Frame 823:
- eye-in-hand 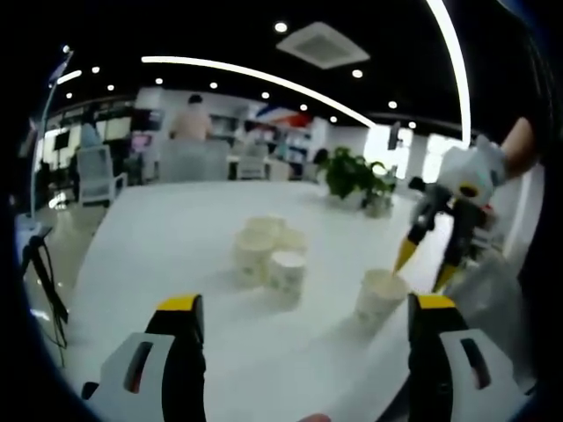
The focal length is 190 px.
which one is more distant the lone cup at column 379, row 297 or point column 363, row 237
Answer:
point column 363, row 237
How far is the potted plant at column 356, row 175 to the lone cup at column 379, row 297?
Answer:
71.0 centimeters
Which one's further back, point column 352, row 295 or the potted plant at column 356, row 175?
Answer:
the potted plant at column 356, row 175
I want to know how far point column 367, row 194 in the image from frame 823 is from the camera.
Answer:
93.1 centimeters
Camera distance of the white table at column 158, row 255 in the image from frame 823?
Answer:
31.5 centimeters
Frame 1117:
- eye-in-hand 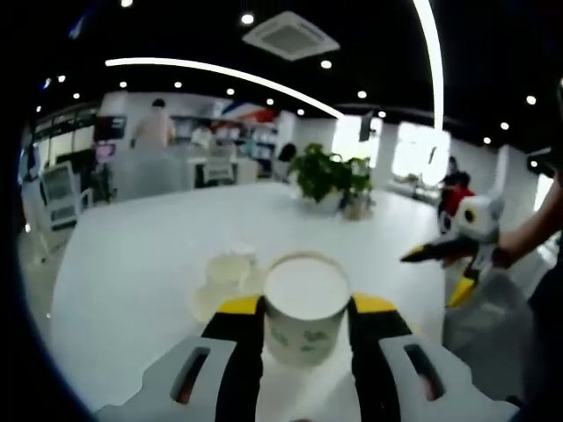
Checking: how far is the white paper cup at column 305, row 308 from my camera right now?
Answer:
8.9 centimeters
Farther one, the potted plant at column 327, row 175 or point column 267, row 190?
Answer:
point column 267, row 190
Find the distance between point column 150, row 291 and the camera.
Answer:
25.5 centimeters
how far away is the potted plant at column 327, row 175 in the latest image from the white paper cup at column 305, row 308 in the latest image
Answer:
71.3 centimeters
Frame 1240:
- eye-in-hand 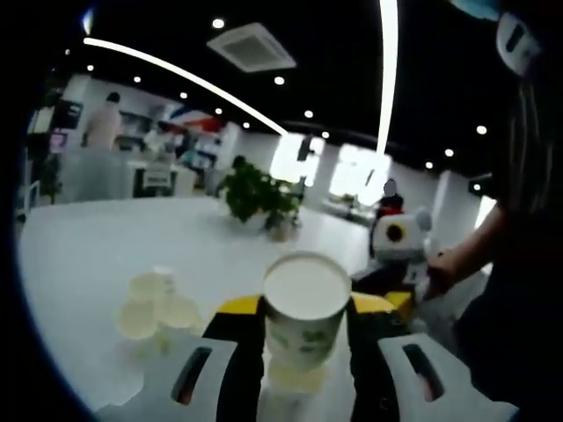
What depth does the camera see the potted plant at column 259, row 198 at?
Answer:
77.5 centimeters
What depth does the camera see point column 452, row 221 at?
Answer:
355.7 centimeters
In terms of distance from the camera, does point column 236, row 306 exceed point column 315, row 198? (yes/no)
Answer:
no
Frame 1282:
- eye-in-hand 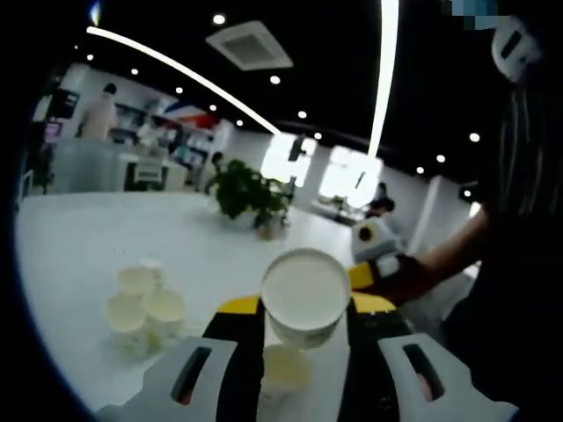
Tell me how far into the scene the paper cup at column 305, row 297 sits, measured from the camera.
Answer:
9.7 centimeters
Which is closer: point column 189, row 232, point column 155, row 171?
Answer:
point column 189, row 232
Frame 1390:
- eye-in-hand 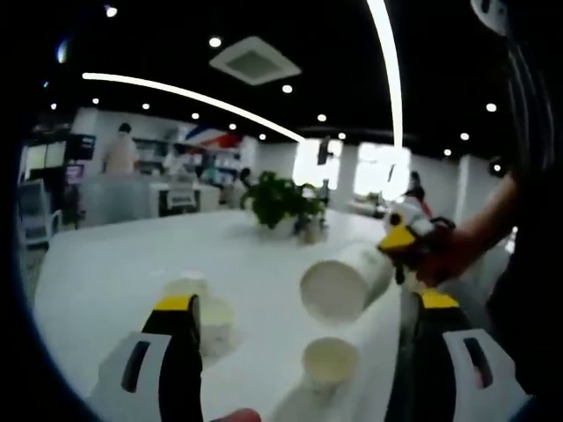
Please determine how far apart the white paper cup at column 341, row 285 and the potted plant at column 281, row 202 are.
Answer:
69.2 centimeters
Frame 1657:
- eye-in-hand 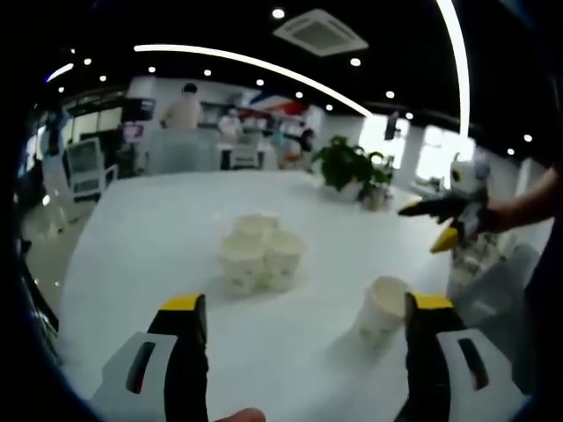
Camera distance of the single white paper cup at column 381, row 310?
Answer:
17.5 centimeters
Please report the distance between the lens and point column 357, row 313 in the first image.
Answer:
24.4 centimeters
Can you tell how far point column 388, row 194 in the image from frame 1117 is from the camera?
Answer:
169.0 centimeters
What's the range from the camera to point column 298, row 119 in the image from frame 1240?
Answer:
495.9 centimeters
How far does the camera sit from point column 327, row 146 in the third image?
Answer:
555.9 centimeters
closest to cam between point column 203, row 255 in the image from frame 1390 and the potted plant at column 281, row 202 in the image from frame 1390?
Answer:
point column 203, row 255 in the image from frame 1390
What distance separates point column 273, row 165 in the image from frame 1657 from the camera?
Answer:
320.2 centimeters
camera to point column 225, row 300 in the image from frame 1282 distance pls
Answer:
36.8 centimeters
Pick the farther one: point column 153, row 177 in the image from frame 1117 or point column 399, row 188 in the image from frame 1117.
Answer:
point column 399, row 188 in the image from frame 1117
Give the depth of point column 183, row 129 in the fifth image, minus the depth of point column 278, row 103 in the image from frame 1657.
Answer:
-100.7 centimeters
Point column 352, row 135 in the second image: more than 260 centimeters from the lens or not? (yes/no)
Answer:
yes
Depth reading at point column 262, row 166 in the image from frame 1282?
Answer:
599.5 centimeters
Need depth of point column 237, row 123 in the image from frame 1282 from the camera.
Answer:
607.2 centimeters
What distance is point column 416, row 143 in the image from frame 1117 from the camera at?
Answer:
421.5 centimeters
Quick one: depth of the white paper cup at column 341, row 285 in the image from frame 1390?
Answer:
12.7 centimeters
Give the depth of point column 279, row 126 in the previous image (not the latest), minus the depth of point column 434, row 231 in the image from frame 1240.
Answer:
94.4 centimeters
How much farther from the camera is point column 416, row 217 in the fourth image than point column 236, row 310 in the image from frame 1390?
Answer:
441.1 centimeters
